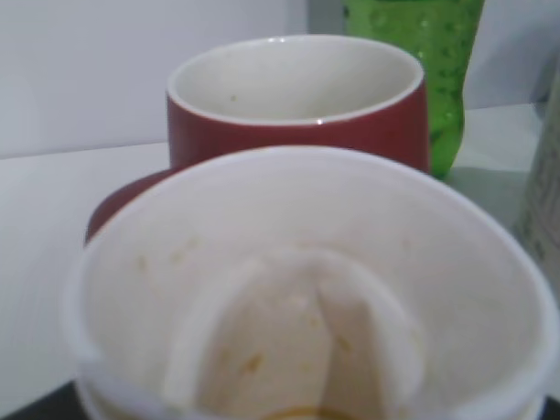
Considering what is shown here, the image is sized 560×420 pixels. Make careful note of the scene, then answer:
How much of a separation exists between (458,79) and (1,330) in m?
0.211

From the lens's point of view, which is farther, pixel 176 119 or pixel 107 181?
pixel 107 181

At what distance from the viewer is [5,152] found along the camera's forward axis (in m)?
0.298

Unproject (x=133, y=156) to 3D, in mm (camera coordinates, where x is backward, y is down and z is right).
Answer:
(-275, -32, -89)

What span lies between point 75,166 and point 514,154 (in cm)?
25.0

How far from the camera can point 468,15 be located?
0.601 ft

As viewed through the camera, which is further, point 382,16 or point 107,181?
point 107,181

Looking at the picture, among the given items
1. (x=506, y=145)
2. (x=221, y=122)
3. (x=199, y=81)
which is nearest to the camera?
(x=221, y=122)

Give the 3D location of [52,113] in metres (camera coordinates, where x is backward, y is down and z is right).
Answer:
(-0.296, -0.063, -0.149)

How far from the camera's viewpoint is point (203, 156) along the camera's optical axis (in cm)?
11.7

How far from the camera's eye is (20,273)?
19.5 cm

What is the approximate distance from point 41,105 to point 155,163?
95 millimetres

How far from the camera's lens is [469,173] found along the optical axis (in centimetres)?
23.1

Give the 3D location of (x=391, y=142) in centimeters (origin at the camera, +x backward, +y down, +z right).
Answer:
(-11.6, -1.8, 2.9)

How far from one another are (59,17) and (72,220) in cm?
12.9

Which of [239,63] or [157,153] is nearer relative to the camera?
[239,63]

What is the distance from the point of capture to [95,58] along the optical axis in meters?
0.280

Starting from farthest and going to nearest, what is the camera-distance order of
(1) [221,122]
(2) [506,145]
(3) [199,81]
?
(2) [506,145] > (3) [199,81] > (1) [221,122]

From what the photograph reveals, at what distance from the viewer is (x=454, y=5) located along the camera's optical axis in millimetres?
179

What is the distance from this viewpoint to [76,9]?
0.865 ft

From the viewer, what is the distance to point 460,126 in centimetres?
20.9

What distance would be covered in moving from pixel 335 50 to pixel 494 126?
15.4 cm
